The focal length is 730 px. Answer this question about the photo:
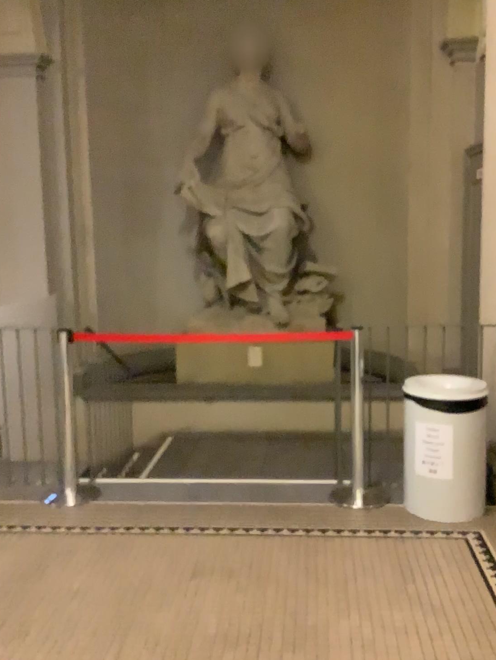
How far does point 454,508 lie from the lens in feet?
12.7

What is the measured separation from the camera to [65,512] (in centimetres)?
410

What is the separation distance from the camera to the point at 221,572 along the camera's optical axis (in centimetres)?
337

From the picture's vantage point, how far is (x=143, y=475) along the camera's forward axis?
4623mm

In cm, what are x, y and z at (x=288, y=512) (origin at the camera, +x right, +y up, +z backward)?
(22, -100, -401)

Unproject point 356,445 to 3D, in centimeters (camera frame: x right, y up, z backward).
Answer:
(62, -65, -413)

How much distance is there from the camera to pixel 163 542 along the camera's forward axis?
3.72 metres

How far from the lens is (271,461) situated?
4781 millimetres

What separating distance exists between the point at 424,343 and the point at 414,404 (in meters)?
0.57

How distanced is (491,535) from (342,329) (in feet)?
4.54

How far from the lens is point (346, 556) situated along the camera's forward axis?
3506 mm

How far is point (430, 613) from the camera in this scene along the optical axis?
117 inches

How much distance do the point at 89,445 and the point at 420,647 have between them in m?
2.83

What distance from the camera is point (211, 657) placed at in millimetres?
2718

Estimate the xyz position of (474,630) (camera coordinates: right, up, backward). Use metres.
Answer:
(0.88, -1.17, -2.84)
